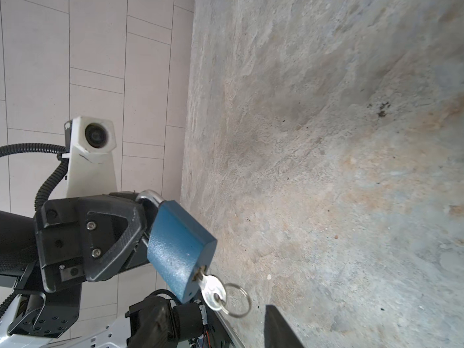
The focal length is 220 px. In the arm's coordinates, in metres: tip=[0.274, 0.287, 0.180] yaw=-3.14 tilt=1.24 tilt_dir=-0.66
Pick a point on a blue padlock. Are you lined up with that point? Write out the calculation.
Blue padlock: pixel (180, 248)
Spot straight below the gripper: (413, 281)
Gap right in the image ~ -0.029 m
Gap up in the image ~ 0.026 m
Image right, in the arm's axes = (cos(yaw), sin(yaw)) = (cos(-3.14), sin(-3.14)) = (-1.000, -0.002)
Image up, in the arm's axes = (-sin(yaw), cos(yaw)) = (0.002, -1.000)
Move = gap right * image right + gap up * image up = -0.029 * (-1.000, -0.002) + 0.026 * (0.002, -1.000) = (0.029, -0.026) m
New position = tip + move = (0.274, 0.287) + (0.029, -0.026) = (0.303, 0.261) m
Distance to move = sqrt(0.029**2 + (-0.026)**2) = 0.039 m
Lined up (within 0.02 m)? 0.039 >= 0.02, so no
